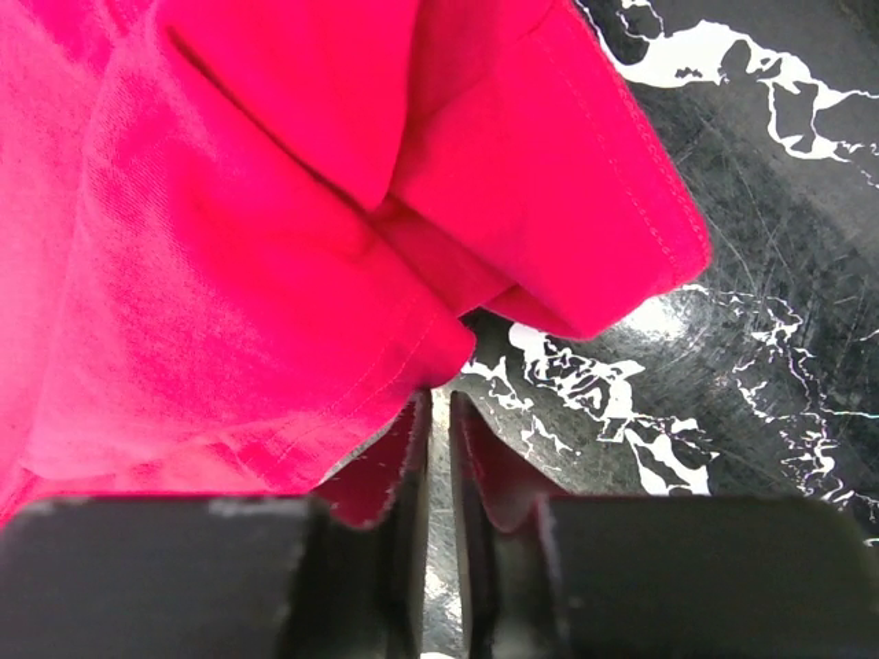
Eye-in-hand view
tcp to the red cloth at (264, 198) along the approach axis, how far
16 millimeters
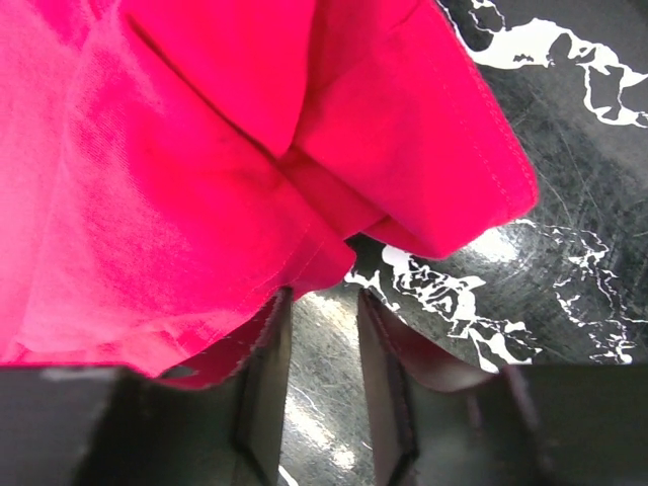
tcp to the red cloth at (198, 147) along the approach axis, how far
16 millimeters
